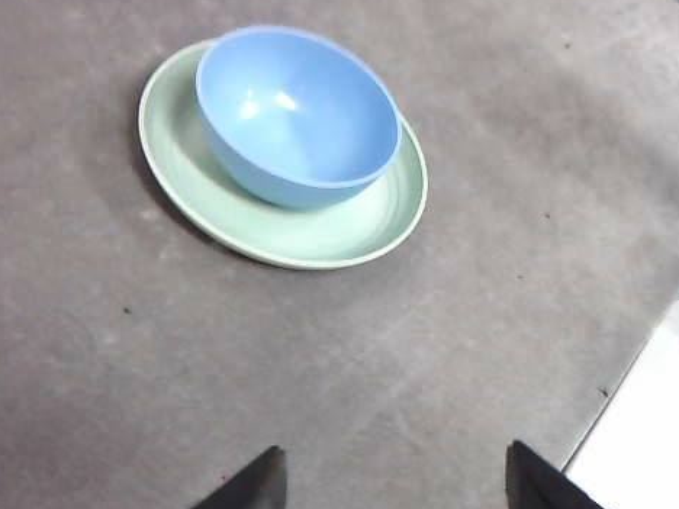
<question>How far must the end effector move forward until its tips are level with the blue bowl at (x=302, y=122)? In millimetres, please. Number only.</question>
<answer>402</answer>
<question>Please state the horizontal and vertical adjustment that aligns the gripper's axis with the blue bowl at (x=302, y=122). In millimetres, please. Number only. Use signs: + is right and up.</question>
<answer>[-72, 27]</answer>
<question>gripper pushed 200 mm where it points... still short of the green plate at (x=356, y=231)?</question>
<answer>yes</answer>
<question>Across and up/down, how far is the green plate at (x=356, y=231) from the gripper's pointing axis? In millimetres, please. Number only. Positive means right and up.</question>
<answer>[-31, -42]</answer>
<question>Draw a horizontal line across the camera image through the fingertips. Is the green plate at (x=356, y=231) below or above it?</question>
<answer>above</answer>
